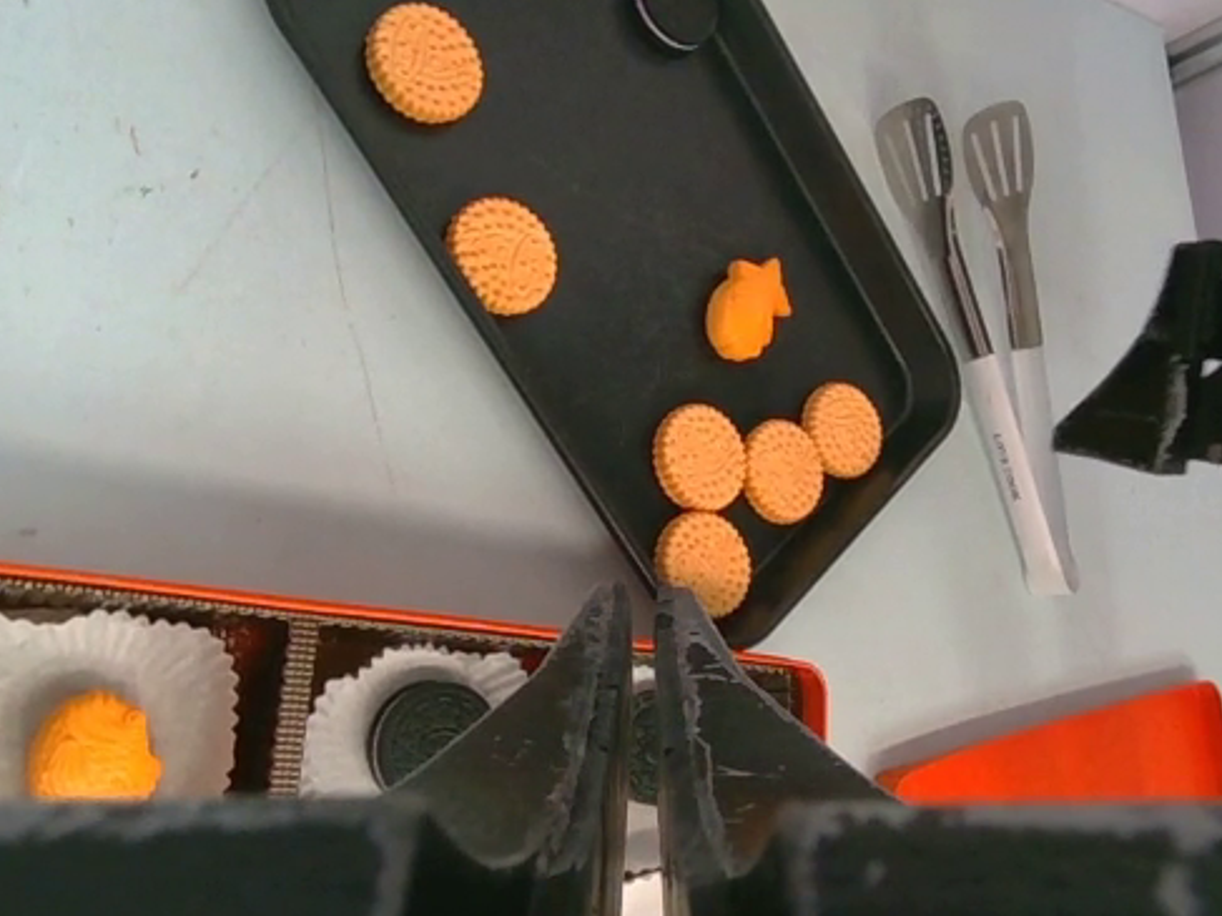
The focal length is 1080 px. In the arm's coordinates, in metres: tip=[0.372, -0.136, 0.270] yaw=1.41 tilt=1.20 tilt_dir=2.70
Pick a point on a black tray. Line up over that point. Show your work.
Black tray: pixel (673, 159)
Spot straight below the gripper: (223, 675)
Offset right in the image ≈ 0.191 m
Offset up in the image ≈ 0.247 m
Image right, in the arm's axes = (cos(yaw), sin(yaw)) = (cos(1.41), sin(1.41)) = (0.160, 0.987)
Image up, in the arm's axes = (-sin(yaw), cos(yaw)) = (-0.987, 0.160)
Move = offset right × image right + offset up × image up = 0.191 × (0.160, 0.987) + 0.247 × (-0.987, 0.160) = (-0.213, 0.228) m
Target = tip + move = (0.372, -0.136) + (-0.213, 0.228) = (0.159, 0.092) m
Distance to move = √((-0.213)² + 0.228²) = 0.312 m
Already lined up (within 0.02 m)? 0.312 ≥ 0.02, so no
